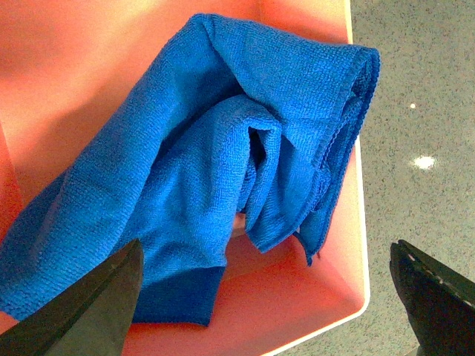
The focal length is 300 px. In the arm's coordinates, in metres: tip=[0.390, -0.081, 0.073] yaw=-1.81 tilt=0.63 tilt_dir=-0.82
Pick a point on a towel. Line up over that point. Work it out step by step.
Towel: pixel (216, 179)
Going straight down, the gripper lands at: (190, 212)
Error right in the picture ≈ 0.013 m
Error up in the picture ≈ 0.023 m
Picture right, in the arm's axes = (cos(yaw), sin(yaw)) = (cos(-1.81), sin(-1.81)) = (-0.237, -0.972)
Picture up, in the arm's axes = (-sin(yaw), cos(yaw)) = (0.972, -0.237)
Move = error right · picture right + error up · picture up = 0.013 · (-0.237, -0.972) + 0.023 · (0.972, -0.237) = (0.019, -0.018) m
Goal = tip + move = (0.390, -0.081) + (0.019, -0.018) = (0.409, -0.099) m
Length of the move = √(0.019² + (-0.018)²) = 0.026 m
Lined up to begin with (within 0.02 m)? 0.026 ≥ 0.02, so no
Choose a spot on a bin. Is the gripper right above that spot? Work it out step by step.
Bin: pixel (297, 297)
Going straight down, the gripper lands at: (190, 212)
Error right in the picture ≈ 0.086 m
Error up in the picture ≈ -0.069 m
Picture right, in the arm's axes = (cos(yaw), sin(yaw)) = (cos(-1.81), sin(-1.81)) = (-0.237, -0.972)
Picture up, in the arm's axes = (-sin(yaw), cos(yaw)) = (0.972, -0.237)
Move = error right · picture right + error up · picture up = 0.086 · (-0.237, -0.972) + (-0.069) · (0.972, -0.237) = (-0.087, -0.067) m
Goal = tip + move = (0.390, -0.081) + (-0.087, -0.067) = (0.303, -0.148) m
Length of the move = √((-0.087)² + (-0.067)²) = 0.110 m
Lined up (within 0.02 m)? 0.110 ≥ 0.02, so no
